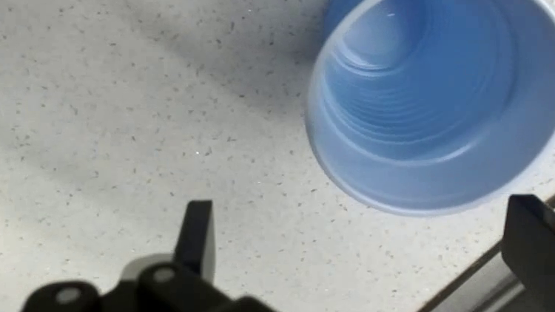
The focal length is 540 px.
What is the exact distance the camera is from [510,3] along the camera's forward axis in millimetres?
194

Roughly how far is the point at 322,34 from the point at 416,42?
0.051m

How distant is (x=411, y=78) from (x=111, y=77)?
0.549ft

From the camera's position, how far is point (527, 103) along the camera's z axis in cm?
21.0

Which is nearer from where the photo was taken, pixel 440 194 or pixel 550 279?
pixel 550 279

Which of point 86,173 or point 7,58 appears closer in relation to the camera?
point 7,58

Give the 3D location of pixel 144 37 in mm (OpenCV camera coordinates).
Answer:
(-74, -66, 298)

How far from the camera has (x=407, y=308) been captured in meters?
0.386

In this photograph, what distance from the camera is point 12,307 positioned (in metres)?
0.384

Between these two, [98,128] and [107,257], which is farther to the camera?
[107,257]

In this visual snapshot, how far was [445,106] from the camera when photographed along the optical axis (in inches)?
9.94

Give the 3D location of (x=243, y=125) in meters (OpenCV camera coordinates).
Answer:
(-0.020, -0.018, 0.321)

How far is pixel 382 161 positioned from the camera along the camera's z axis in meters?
0.234

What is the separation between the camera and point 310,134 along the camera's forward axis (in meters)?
0.193

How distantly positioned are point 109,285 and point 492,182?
27.2 cm

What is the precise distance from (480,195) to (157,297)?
0.148 meters

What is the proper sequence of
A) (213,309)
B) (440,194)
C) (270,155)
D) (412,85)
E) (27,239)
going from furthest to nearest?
(27,239), (270,155), (412,85), (440,194), (213,309)

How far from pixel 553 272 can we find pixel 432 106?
0.133 m

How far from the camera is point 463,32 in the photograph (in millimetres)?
259

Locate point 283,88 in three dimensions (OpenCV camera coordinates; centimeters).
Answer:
(0.3, -3.9, 31.2)

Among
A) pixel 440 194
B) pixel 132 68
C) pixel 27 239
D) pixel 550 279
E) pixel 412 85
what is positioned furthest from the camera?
pixel 27 239

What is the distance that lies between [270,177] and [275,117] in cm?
4.1

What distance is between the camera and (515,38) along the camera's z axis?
0.693ft
